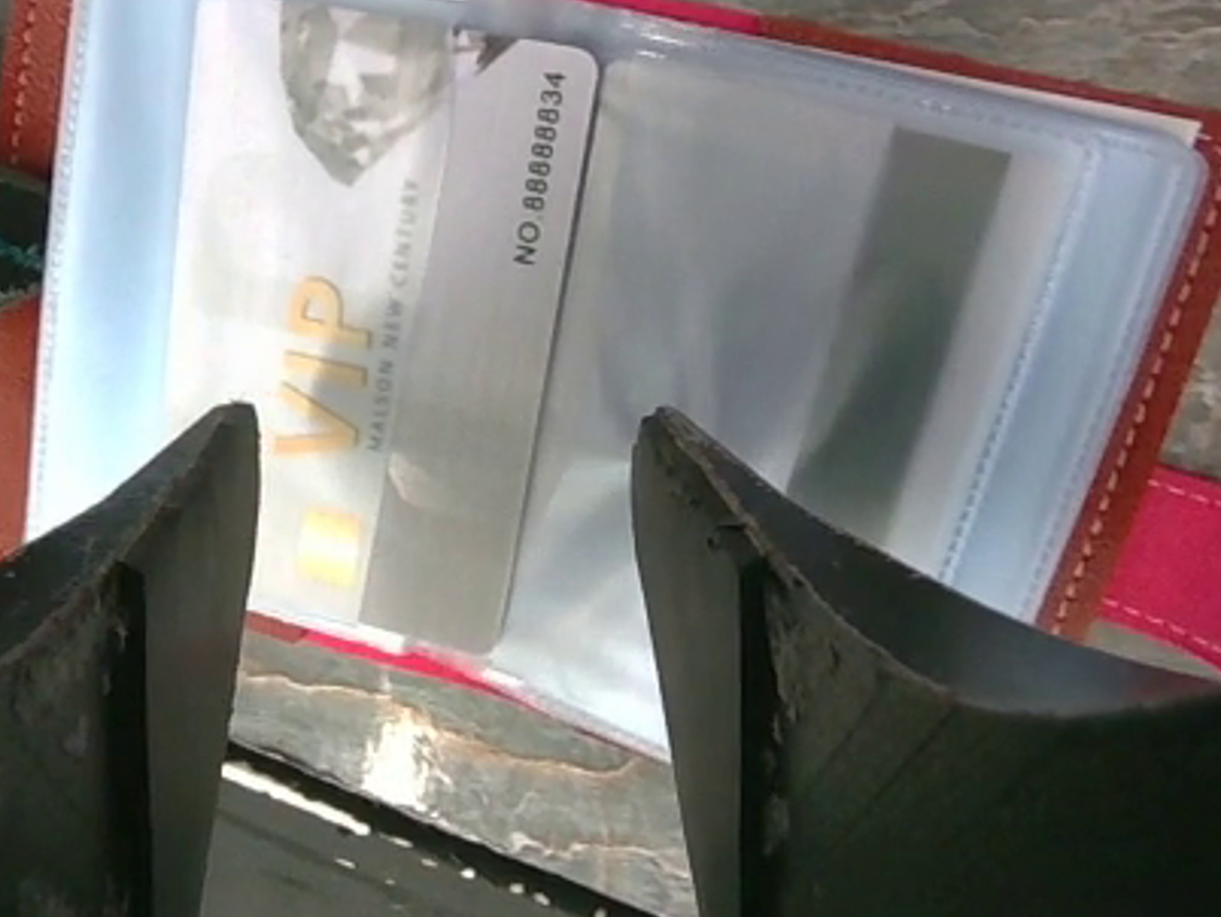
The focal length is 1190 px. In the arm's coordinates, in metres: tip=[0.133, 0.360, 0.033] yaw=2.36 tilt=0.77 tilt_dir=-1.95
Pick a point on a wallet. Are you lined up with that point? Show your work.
Wallet: pixel (441, 204)
Going straight down, the gripper lands at: (473, 414)
Error right in the picture ≈ -0.003 m
Error up in the picture ≈ 0.028 m
Picture right, in the arm's axes = (cos(yaw), sin(yaw)) = (cos(2.36), sin(2.36)) = (-0.710, 0.704)
Picture up, in the arm's axes = (-sin(yaw), cos(yaw)) = (-0.704, -0.710)
Move = error right × picture right + error up × picture up = -0.003 × (-0.710, 0.704) + 0.028 × (-0.704, -0.710) = (-0.018, -0.022) m
Goal = tip + move = (0.133, 0.360) + (-0.018, -0.022) = (0.115, 0.338) m
Length of the move = √((-0.018)² + (-0.022)²) = 0.028 m
Lined up (within 0.02 m)? 0.028 ≥ 0.02, so no
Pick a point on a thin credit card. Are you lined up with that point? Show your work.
Thin credit card: pixel (381, 165)
Going straight down, the gripper lands at: (473, 414)
Error right in the picture ≈ -0.012 m
Error up in the picture ≈ 0.033 m
Picture right, in the arm's axes = (cos(yaw), sin(yaw)) = (cos(2.36), sin(2.36)) = (-0.710, 0.704)
Picture up, in the arm's axes = (-sin(yaw), cos(yaw)) = (-0.704, -0.710)
Move = error right × picture right + error up × picture up = -0.012 × (-0.710, 0.704) + 0.033 × (-0.704, -0.710) = (-0.015, -0.032) m
Goal = tip + move = (0.133, 0.360) + (-0.015, -0.032) = (0.118, 0.328) m
Length of the move = √((-0.015)² + (-0.032)²) = 0.035 m
Lined up (within 0.02 m)? 0.035 ≥ 0.02, so no
